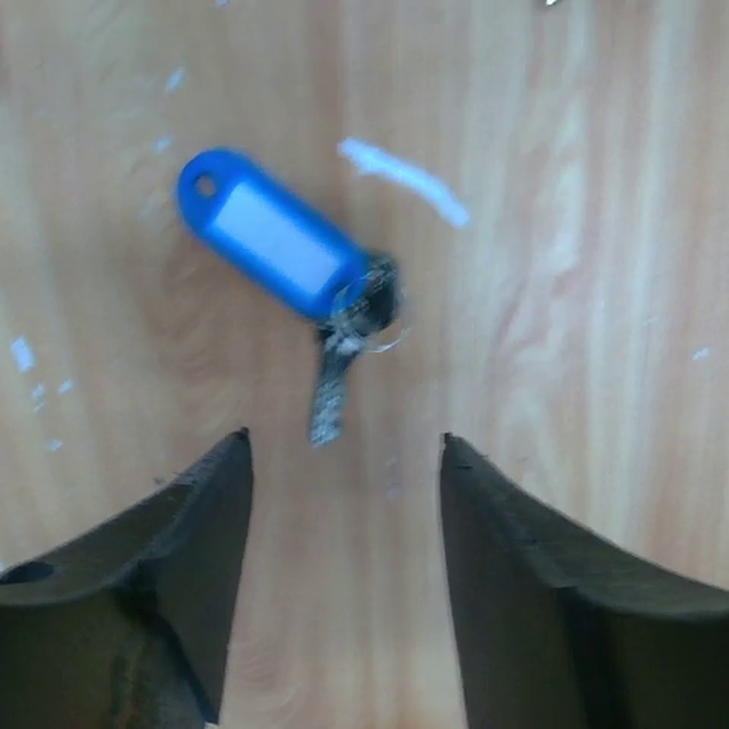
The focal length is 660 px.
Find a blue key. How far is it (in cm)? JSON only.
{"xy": [243, 213], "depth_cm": 14.6}
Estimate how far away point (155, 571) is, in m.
0.07
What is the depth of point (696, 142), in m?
0.15
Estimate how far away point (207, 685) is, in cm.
10.0
